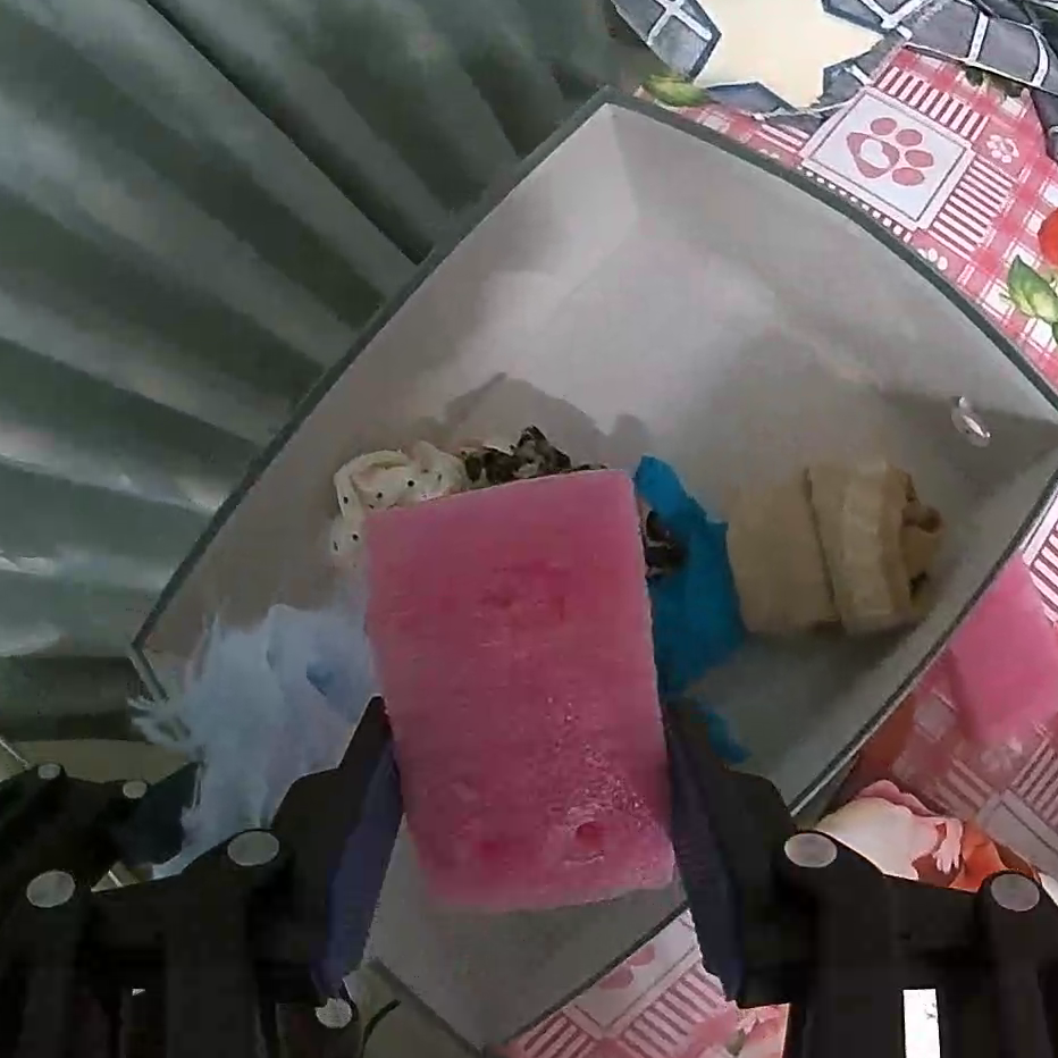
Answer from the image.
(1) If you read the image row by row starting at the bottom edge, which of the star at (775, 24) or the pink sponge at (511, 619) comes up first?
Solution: the pink sponge
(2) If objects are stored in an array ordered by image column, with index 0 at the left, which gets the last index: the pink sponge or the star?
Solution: the star
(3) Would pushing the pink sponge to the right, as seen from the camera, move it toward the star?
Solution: yes
